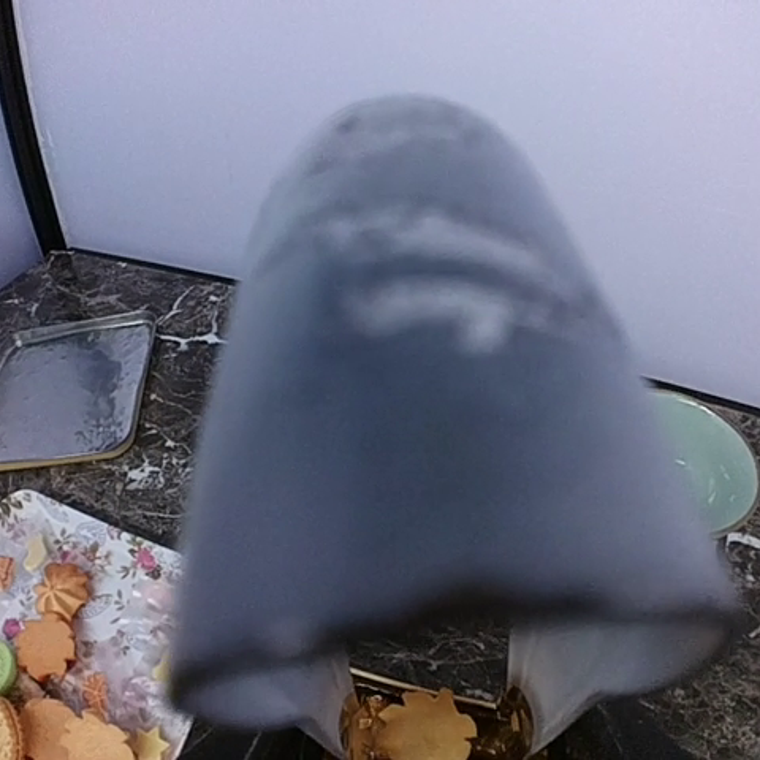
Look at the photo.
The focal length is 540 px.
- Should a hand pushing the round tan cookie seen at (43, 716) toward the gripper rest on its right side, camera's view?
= no
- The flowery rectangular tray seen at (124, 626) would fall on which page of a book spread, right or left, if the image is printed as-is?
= left
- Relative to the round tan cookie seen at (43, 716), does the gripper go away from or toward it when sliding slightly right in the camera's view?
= away from
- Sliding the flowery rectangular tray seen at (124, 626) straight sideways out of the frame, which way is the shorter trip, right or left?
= left
